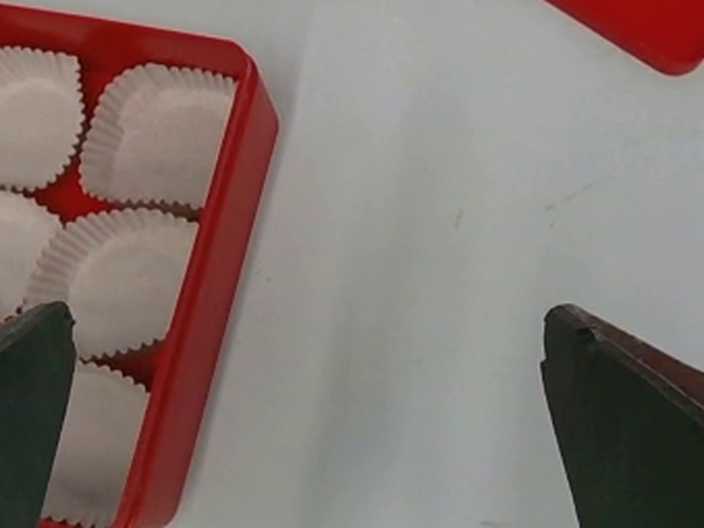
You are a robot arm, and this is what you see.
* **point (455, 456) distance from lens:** 33.7 cm
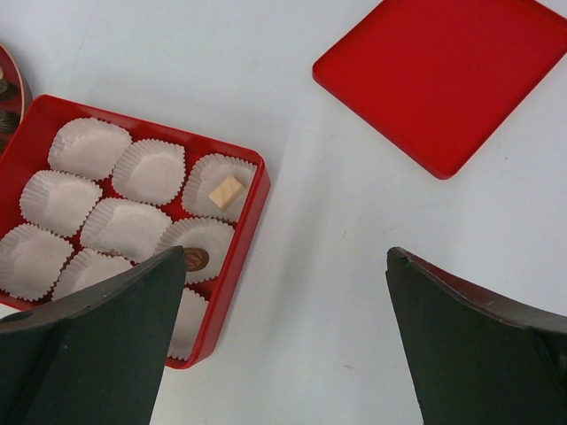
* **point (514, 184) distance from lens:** 35.5 cm
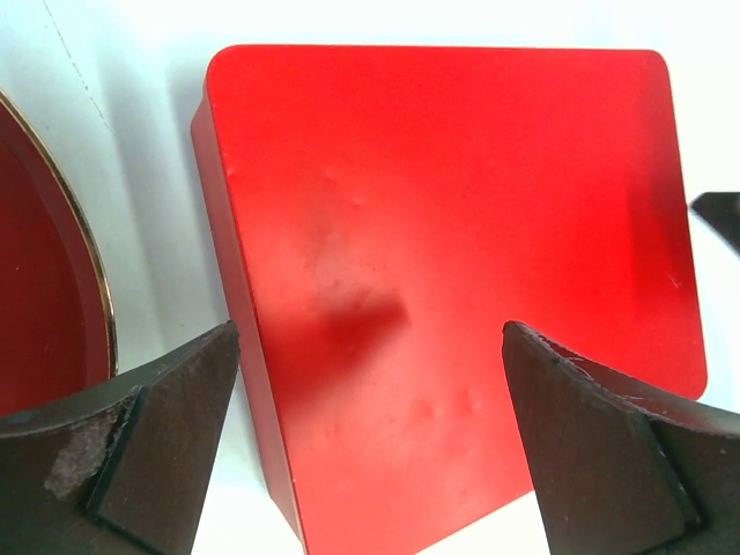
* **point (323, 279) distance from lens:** 16.1 cm
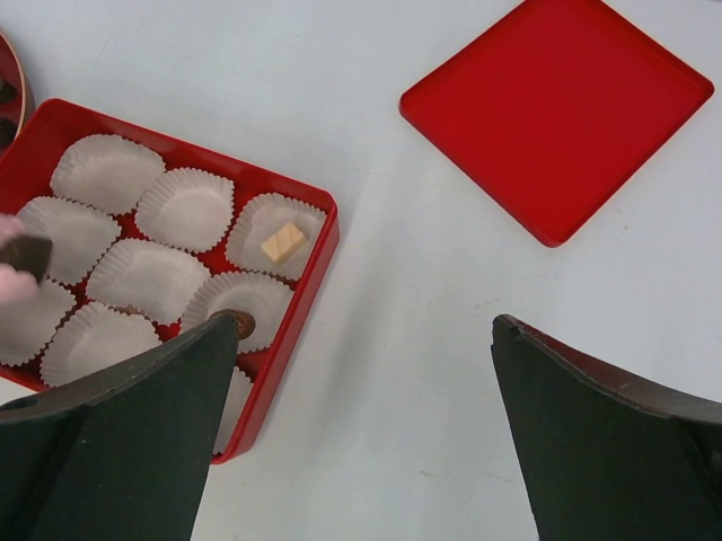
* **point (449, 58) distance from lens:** 43.9 cm
